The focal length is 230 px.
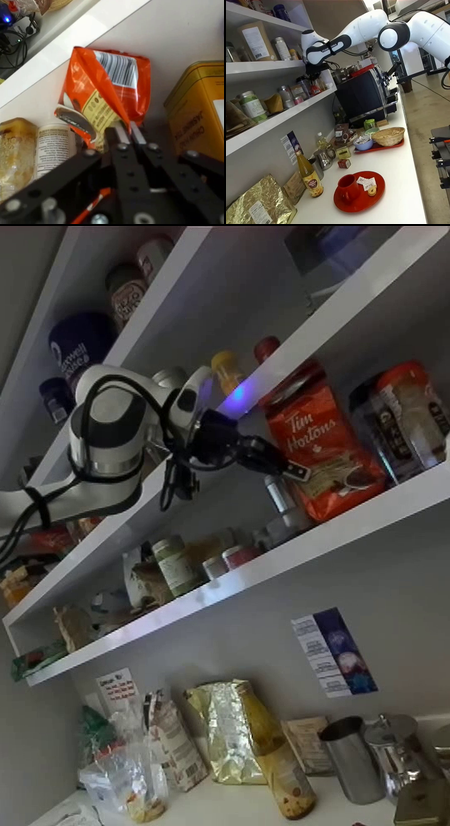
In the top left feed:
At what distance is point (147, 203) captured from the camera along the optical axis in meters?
0.082

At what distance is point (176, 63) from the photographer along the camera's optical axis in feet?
0.721

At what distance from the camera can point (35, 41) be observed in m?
0.709

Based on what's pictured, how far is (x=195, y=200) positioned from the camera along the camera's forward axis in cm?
8.7

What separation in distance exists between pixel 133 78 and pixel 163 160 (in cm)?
7.3

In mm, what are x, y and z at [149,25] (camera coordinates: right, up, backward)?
(28, 64, -176)

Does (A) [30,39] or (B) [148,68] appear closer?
(B) [148,68]

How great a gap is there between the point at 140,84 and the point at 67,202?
0.341 ft

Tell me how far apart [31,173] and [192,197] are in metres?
0.237

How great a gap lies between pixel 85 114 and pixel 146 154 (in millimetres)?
68

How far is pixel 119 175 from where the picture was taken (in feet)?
0.323

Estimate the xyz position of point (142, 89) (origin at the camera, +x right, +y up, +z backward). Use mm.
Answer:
(22, 17, -175)

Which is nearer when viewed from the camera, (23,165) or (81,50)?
(81,50)

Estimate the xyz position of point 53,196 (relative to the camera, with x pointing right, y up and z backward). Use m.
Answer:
(-0.023, -0.034, -0.089)

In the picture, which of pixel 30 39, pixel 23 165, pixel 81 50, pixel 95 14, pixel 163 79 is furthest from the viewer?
pixel 30 39

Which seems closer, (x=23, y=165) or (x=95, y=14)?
(x=95, y=14)

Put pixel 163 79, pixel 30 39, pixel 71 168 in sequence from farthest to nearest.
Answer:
pixel 30 39, pixel 163 79, pixel 71 168

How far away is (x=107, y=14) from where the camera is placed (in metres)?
0.181

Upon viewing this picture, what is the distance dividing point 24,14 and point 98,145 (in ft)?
2.080

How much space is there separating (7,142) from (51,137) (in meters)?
0.056

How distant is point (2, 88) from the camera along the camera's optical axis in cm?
27.3

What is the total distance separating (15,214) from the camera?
0.077 metres

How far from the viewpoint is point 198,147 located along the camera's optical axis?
21.5 cm
